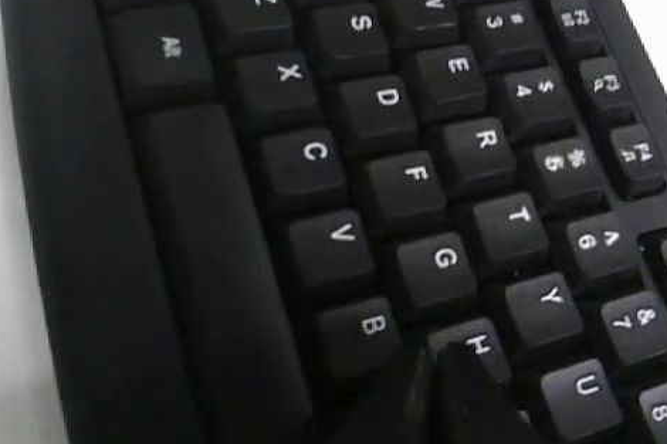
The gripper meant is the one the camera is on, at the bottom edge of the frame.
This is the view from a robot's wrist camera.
* **the keyboard at (320, 149) left-right offset from the jaws:** left: 2 centimeters
* **the keyboard at (320, 149) distance along gripper axis:** 4 centimeters
* **gripper-frame vertical shift to the keyboard at (320, 149):** up: 4 centimeters
